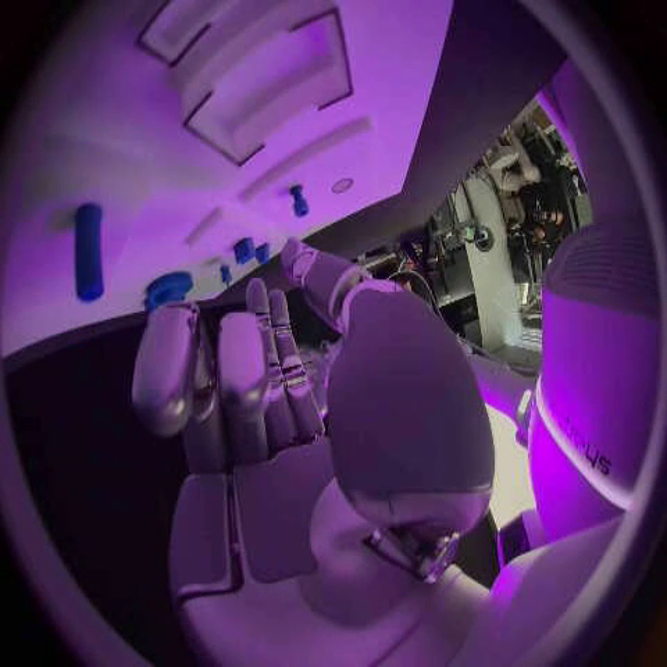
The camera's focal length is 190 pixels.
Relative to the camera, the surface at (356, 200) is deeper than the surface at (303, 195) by 6.3cm.
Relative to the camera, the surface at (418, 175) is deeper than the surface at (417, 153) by 5.1cm.
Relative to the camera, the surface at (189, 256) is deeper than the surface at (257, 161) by 6.2cm.
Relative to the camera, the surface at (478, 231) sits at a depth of 107.6cm.
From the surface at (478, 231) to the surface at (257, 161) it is 161.4cm.
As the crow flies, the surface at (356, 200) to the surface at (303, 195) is 9.3cm.
